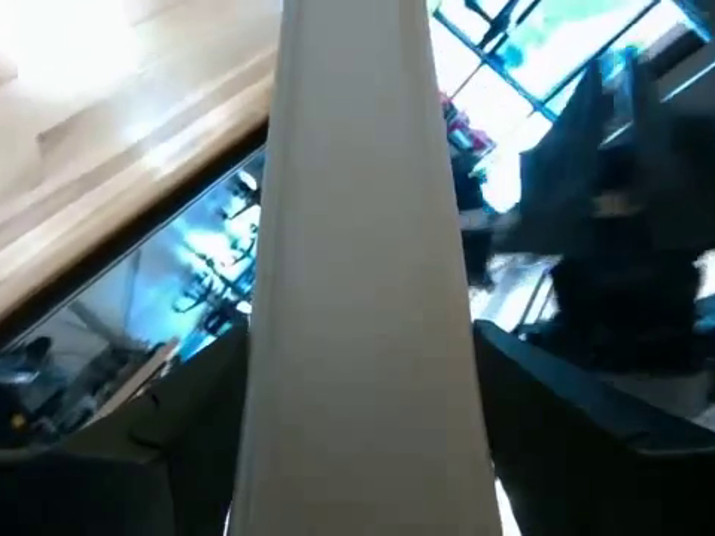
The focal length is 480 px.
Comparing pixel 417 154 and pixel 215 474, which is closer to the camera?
pixel 215 474

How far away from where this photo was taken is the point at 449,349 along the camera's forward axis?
0.08 m

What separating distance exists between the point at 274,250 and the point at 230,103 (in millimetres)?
389

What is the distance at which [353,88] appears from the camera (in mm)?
111

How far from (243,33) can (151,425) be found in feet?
1.17

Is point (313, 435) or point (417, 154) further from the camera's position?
point (417, 154)

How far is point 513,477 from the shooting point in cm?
8.6

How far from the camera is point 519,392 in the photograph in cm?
8.3

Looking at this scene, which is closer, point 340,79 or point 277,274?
point 277,274

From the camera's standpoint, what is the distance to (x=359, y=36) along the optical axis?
0.395 ft

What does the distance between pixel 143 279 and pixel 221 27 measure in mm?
3327

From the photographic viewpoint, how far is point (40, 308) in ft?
1.28

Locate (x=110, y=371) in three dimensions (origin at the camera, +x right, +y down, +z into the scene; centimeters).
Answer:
(-116.3, 48.8, 220.2)

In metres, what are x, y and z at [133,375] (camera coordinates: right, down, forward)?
(-1.008, 0.485, 2.105)

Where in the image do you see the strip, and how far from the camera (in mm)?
(358, 268), 87 mm

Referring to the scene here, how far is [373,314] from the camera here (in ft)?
0.27

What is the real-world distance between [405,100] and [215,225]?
12.515 ft

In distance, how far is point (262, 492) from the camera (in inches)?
2.67
